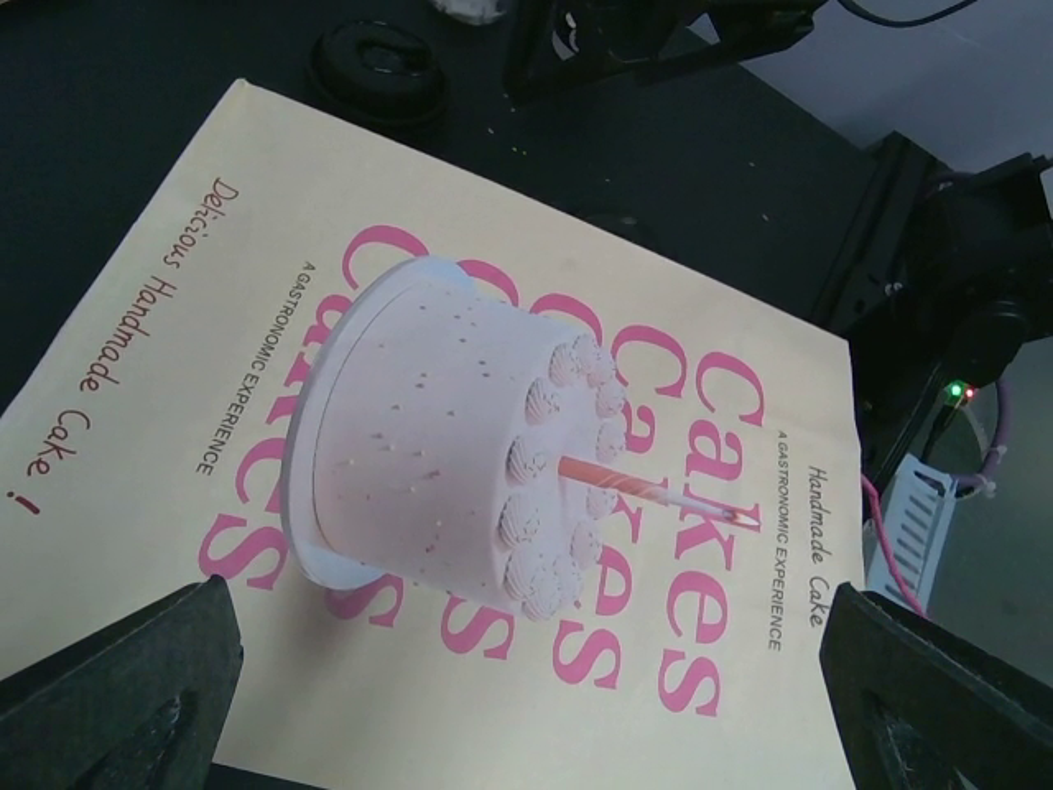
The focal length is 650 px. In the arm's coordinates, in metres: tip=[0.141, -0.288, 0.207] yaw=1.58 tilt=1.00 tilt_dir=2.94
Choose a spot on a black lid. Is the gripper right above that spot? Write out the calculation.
Black lid: at (379, 78)
Where the gripper would land: (422, 687)
Offset right in the image: about -0.048 m
Offset up in the image: about 0.335 m
Image right, in the arm's axes = (cos(yaw), sin(yaw)) = (cos(1.58), sin(1.58)) = (-0.009, 1.000)
Image up, in the arm's axes = (-sin(yaw), cos(yaw)) = (-1.000, -0.009)
Move = offset right * image right + offset up * image up = -0.048 * (-0.009, 1.000) + 0.335 * (-1.000, -0.009) = (-0.335, -0.051) m
New position = tip + move = (0.141, -0.288) + (-0.335, -0.051) = (-0.194, -0.339) m
Distance to move = sqrt((-0.335)^2 + (-0.051)^2) = 0.339 m
Lined up (within 0.02 m)? 0.339 >= 0.02, so no
